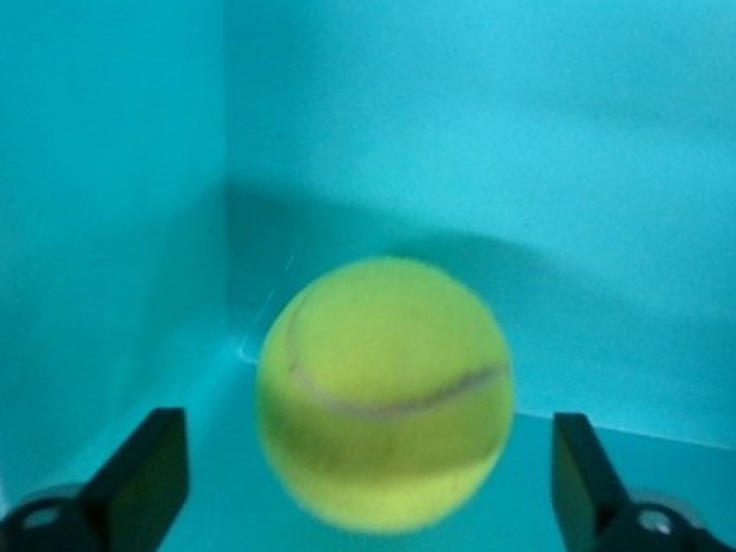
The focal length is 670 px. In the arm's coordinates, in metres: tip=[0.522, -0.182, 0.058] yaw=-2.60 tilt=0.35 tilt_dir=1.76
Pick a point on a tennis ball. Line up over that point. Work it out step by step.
Tennis ball: at (386, 386)
Where the gripper would land: (374, 432)
Gap right in the picture: about 0.003 m
Gap up in the picture: about 0.010 m
Picture right, in the arm's axes = (cos(yaw), sin(yaw)) = (cos(-2.60), sin(-2.60)) = (-0.857, -0.516)
Picture up, in the arm's axes = (-sin(yaw), cos(yaw)) = (0.516, -0.857)
Move = gap right * picture right + gap up * picture up = 0.003 * (-0.857, -0.516) + 0.010 * (0.516, -0.857) = (0.003, -0.010) m
New position = tip + move = (0.522, -0.182) + (0.003, -0.010) = (0.525, -0.192) m
Distance to move = sqrt(0.003^2 + (-0.010)^2) = 0.010 m
Lined up already (within 0.02 m)? 0.010 < 0.02, so yes
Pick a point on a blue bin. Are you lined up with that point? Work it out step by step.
Blue bin: at (604, 49)
Where the gripper would land: (374, 432)
Gap right in the picture: about 0.054 m
Gap up in the picture: about 0.082 m
Picture right, in the arm's axes = (cos(yaw), sin(yaw)) = (cos(-2.60), sin(-2.60)) = (-0.857, -0.516)
Picture up, in the arm's axes = (-sin(yaw), cos(yaw)) = (0.516, -0.857)
Move = gap right * picture right + gap up * picture up = 0.054 * (-0.857, -0.516) + 0.082 * (0.516, -0.857) = (-0.004, -0.098) m
New position = tip + move = (0.522, -0.182) + (-0.004, -0.098) = (0.518, -0.280) m
Distance to move = sqrt((-0.004)^2 + (-0.098)^2) = 0.098 m
Lined up (within 0.02 m)? 0.098 >= 0.02, so no
